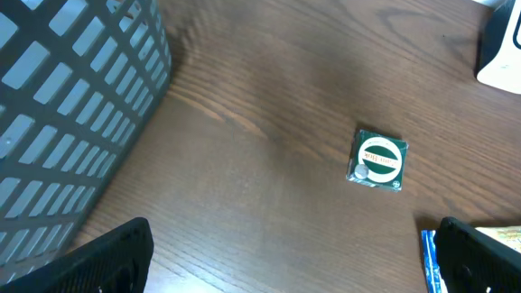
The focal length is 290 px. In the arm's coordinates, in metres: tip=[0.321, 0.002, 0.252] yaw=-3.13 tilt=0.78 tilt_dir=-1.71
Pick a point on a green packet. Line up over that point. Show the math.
Green packet: pixel (377, 150)
Spot straight below the gripper: (257, 228)
Offset right in the picture ~ 0.141 m
Offset up in the picture ~ 0.092 m
Picture right, in the arm's axes = (cos(yaw), sin(yaw)) = (cos(-3.13), sin(-3.13)) = (-1.000, -0.012)
Picture up, in the arm's axes = (-sin(yaw), cos(yaw)) = (0.012, -1.000)
Move = offset right * picture right + offset up * picture up = 0.141 * (-1.000, -0.012) + 0.092 * (0.012, -1.000) = (-0.140, -0.094) m
Target = tip + move = (0.321, 0.002) + (-0.140, -0.094) = (0.181, -0.092) m
Distance to move = sqrt((-0.140)**2 + (-0.094)**2) = 0.169 m
Lined up already (within 0.02 m)? 0.169 >= 0.02, so no
